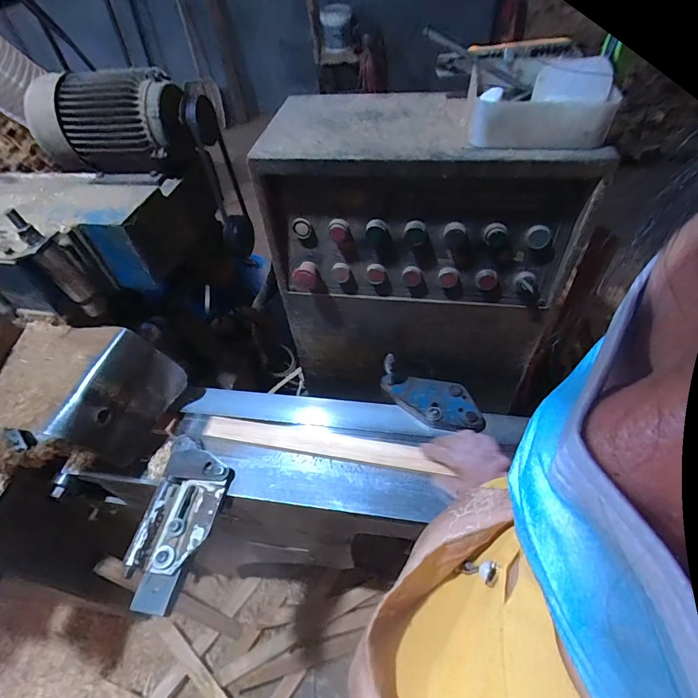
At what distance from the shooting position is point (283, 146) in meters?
0.52

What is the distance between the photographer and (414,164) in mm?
478

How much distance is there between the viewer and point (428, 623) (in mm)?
273

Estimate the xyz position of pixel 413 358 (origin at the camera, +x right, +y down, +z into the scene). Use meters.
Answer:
(0.123, 0.019, 0.751)

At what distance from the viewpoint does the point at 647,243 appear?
643mm

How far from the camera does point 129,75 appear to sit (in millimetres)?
726

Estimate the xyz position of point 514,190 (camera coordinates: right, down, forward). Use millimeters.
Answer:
(207, -198, 493)

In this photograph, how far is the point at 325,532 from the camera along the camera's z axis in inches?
29.79

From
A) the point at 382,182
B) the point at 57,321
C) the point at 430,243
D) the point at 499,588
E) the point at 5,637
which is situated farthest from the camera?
the point at 5,637

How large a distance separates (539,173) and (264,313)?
980 mm

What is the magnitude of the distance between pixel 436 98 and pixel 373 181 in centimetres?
19.1

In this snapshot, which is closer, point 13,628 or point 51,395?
point 51,395

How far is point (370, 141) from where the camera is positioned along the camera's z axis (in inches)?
19.80

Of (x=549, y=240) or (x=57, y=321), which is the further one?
(x=57, y=321)

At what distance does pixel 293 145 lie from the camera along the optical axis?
0.52 m

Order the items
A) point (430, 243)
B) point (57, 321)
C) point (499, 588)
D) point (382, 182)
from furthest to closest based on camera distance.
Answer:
point (57, 321) > point (430, 243) > point (382, 182) > point (499, 588)

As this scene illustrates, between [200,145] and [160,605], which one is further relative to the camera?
[200,145]

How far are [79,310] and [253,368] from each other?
0.55m

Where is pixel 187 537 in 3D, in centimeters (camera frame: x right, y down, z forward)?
(-25.6, 29.8, 62.7)

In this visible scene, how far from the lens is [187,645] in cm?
115.7

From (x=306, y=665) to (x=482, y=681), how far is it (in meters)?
1.19

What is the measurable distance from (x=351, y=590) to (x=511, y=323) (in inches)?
39.68

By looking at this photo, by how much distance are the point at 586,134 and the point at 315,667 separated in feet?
4.57
